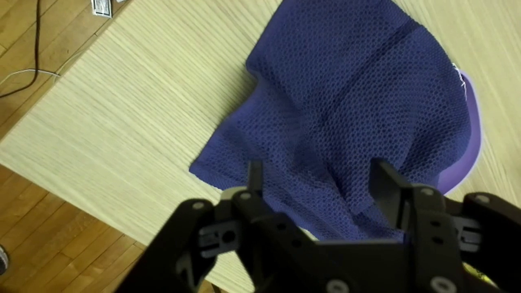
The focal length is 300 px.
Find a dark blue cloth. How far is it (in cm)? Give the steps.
Location: (357, 98)
Opposite edges: (246, 64), (444, 168)
Size in pixels = sqrt((444 - 246)^2 + (168 - 64)^2) = 224 px
True size: about 24.6 cm
Distance = focal length * true size / size in pixels = 300 * 24.6 / 224 = 32.9 cm
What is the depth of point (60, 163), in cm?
28.6
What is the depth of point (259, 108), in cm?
26.1
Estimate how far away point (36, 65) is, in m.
0.868
